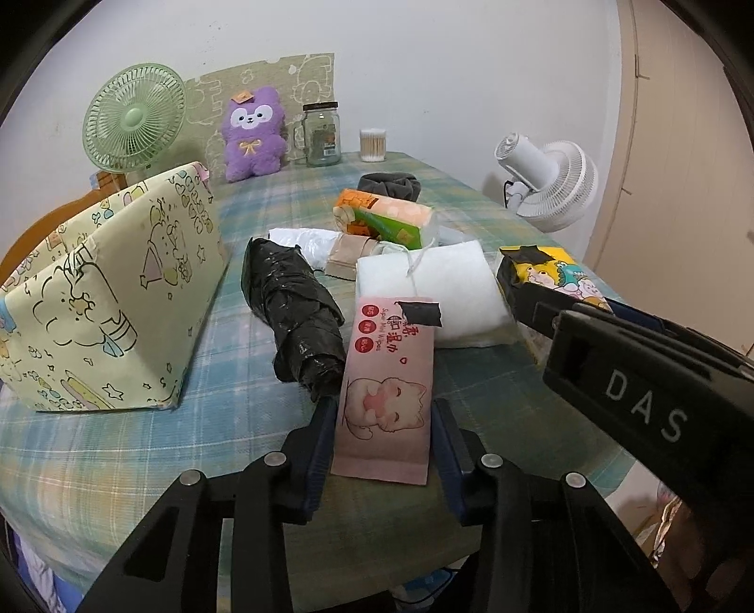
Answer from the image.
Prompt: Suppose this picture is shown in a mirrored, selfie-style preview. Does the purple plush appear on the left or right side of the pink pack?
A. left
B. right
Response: B

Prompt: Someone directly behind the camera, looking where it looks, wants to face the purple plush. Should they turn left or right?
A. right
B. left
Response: B

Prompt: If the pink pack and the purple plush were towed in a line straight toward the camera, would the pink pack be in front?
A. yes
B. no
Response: A

